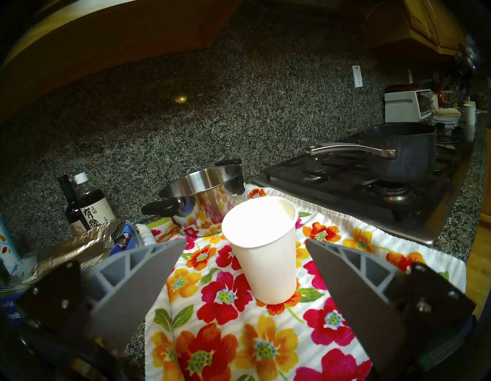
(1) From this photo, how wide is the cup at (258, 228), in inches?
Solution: 2.6 inches
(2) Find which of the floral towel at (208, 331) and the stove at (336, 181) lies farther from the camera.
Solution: The stove
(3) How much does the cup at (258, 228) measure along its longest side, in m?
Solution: 0.124 metres
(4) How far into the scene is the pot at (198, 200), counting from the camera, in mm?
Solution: 336 millimetres
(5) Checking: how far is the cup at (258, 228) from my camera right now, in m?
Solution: 0.230 metres
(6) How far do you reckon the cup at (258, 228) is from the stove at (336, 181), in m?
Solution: 0.298 metres
